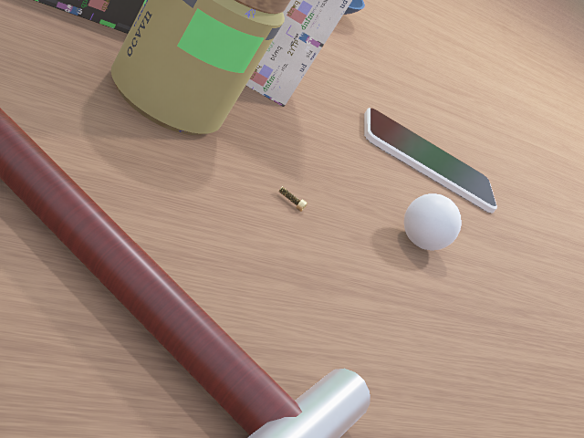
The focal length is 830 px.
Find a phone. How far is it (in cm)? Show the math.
Pixel: (429, 160)
Endpoints: (364, 121), (494, 199)
Size in pixels = √((494 - 364)² + (199 - 121)²) = 152 px
Real size ≈ 14.5 cm
Depth = focal length × real size / size in pixels = 830 × 14.5 / 152 = 79.2 cm
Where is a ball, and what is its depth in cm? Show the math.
Pixel: (432, 222)
Endpoints: (412, 242), (452, 202)
Size in pixels = √((452 - 412)² + (242 - 202)²) = 57 px
Real size ≈ 4.1 cm
Depth = focal length × real size / size in pixels = 830 × 4.1 / 57 = 59.7 cm
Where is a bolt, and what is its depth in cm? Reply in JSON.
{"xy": [294, 199], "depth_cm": 57.1}
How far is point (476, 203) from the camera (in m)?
0.768
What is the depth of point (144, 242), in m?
0.448
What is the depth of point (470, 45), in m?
1.333
